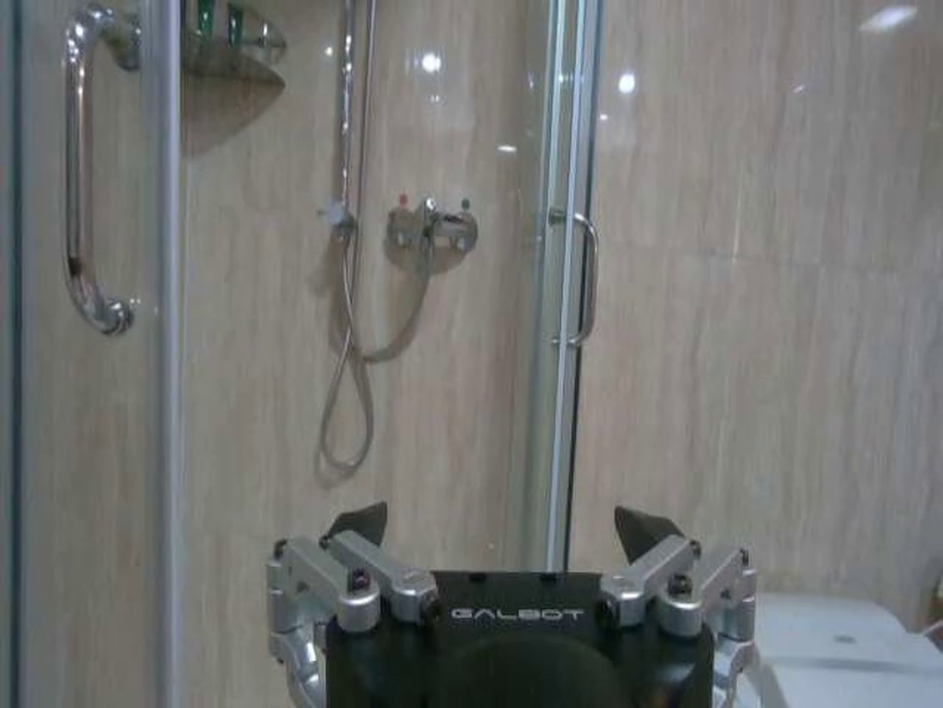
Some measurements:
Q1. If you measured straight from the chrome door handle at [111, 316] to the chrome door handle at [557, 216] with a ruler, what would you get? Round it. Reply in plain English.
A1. Taking depth into account, the chrome door handle at [111, 316] and the chrome door handle at [557, 216] are 23 inches apart.

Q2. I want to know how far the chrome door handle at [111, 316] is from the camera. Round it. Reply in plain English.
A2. The distance between the lens and the chrome door handle at [111, 316] is 13 inches.

